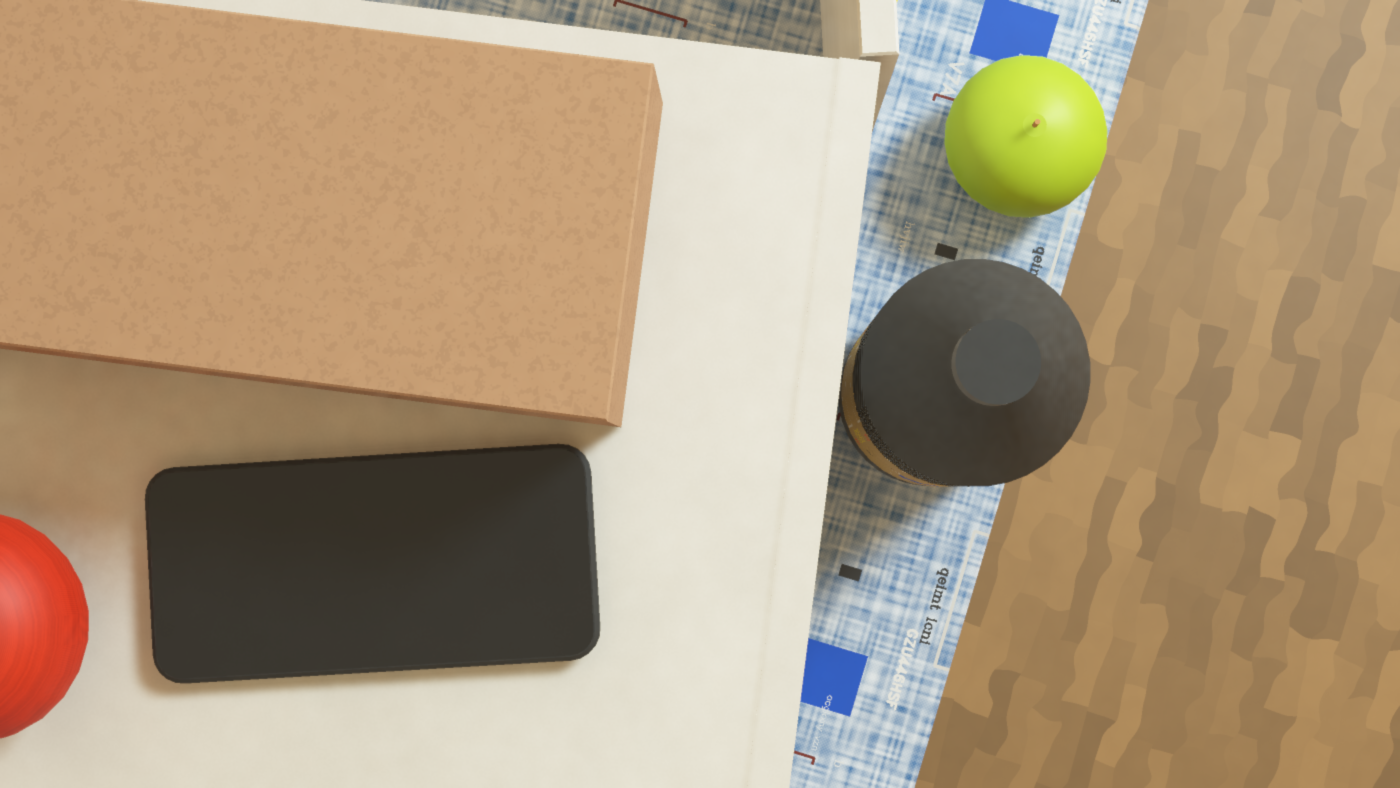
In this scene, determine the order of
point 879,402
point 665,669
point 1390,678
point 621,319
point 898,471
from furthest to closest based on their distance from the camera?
point 1390,678
point 898,471
point 879,402
point 665,669
point 621,319

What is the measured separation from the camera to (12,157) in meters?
0.731

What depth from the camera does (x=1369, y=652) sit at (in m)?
1.850

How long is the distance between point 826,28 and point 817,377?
0.307m

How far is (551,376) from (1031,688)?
1200 millimetres

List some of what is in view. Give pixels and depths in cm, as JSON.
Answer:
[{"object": "phone", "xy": [372, 563], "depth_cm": 79.3}]

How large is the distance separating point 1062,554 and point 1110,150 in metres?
0.334

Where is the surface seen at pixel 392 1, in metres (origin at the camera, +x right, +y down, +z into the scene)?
(-0.152, -0.193, 1.120)

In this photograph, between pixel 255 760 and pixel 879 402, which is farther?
pixel 879 402

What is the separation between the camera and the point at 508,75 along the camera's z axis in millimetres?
728

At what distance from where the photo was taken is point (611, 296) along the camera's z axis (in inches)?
28.54

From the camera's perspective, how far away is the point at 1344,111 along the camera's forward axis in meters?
1.867

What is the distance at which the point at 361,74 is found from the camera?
2.393 ft

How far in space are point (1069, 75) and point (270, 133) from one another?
1.485ft

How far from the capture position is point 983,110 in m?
1.047

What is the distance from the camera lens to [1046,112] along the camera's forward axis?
3.414 ft

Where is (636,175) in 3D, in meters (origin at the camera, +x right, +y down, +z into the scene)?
(-0.020, -0.070, 0.726)

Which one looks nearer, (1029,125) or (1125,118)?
(1029,125)
